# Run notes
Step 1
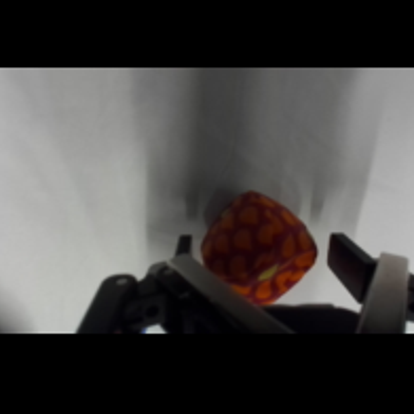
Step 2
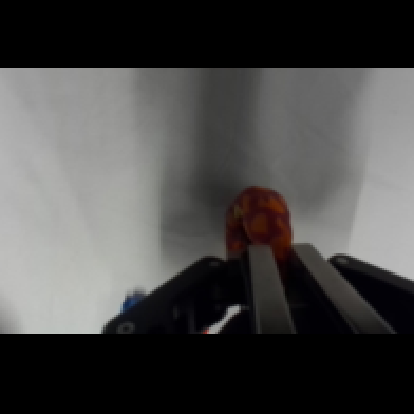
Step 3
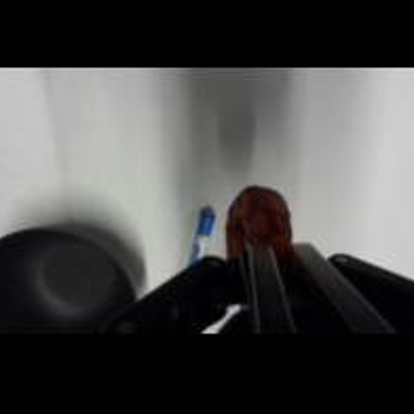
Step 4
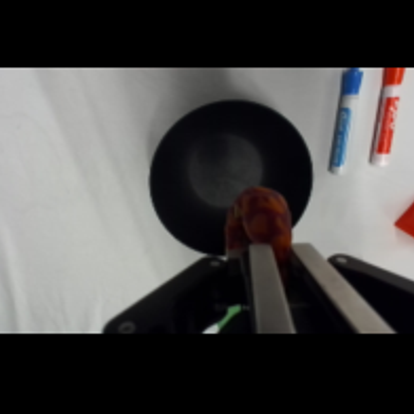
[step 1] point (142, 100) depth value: 6.2 inches
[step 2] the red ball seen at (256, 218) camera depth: 5.0 inches
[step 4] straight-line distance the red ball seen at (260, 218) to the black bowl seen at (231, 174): 8.1 inches
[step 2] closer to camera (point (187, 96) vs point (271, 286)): Point (271, 286)
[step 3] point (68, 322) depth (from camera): 13.1 inches
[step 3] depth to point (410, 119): 11.5 inches
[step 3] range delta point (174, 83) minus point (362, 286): 6.9 inches
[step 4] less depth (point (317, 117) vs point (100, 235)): Point (317, 117)
